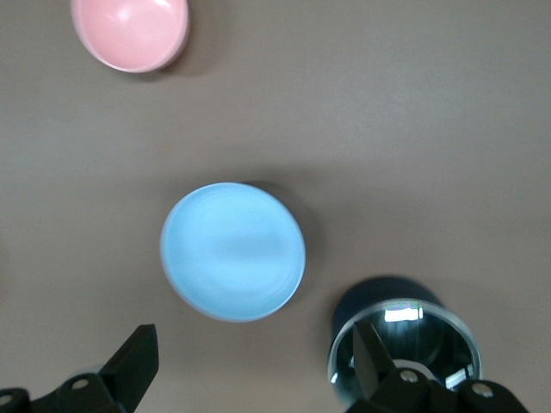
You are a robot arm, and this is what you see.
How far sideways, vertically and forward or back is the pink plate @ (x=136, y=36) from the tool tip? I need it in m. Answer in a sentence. I'd say 0.172 metres left, 0.252 metres up and 0.302 metres forward.
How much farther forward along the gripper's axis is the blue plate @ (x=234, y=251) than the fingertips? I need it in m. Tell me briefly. 0.311 metres in the pointing direction.
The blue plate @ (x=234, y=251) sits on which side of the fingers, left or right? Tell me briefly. Left!
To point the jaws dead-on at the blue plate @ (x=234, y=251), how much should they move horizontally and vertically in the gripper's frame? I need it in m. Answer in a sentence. The sideways and vertical offset from the gripper's axis to the blue plate @ (x=234, y=251) is 0.048 metres left and 0.039 metres down.
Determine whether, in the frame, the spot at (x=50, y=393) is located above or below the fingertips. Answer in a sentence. In the frame, the spot at (x=50, y=393) is below the fingertips.
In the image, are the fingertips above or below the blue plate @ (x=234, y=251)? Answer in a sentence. In the image, the fingertips are below the blue plate @ (x=234, y=251).
